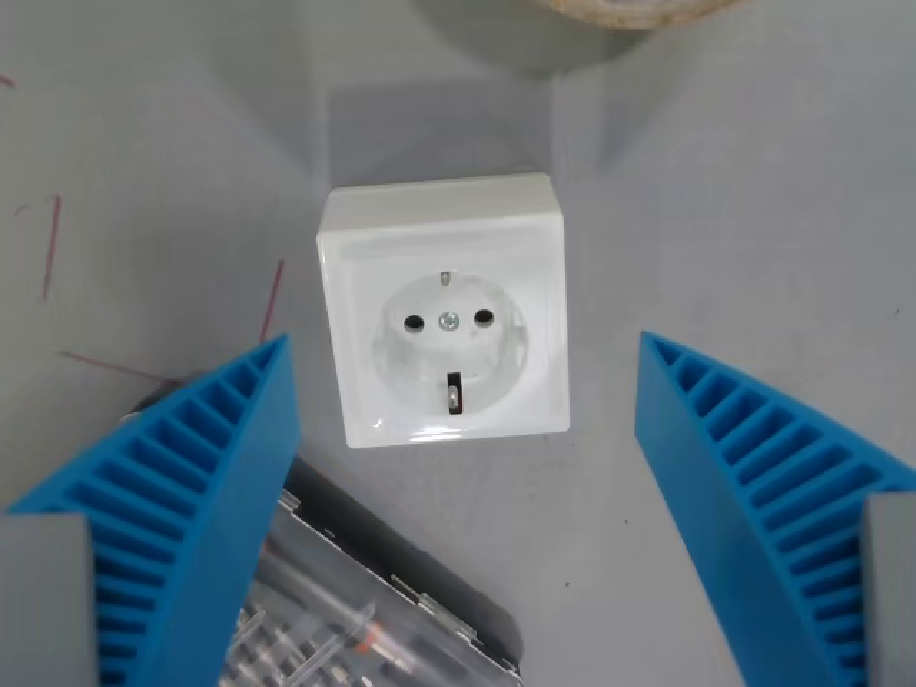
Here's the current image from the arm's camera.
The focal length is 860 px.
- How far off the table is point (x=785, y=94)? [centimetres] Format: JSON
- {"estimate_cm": 0.0}
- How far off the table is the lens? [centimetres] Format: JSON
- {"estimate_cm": 25.3}
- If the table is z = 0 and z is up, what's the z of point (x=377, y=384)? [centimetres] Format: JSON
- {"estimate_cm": 5.0}
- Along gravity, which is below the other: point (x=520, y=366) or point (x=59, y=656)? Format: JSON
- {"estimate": "point (x=520, y=366)"}
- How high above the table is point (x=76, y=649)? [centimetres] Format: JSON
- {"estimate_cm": 18.8}
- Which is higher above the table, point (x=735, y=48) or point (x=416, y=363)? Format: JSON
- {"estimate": "point (x=416, y=363)"}
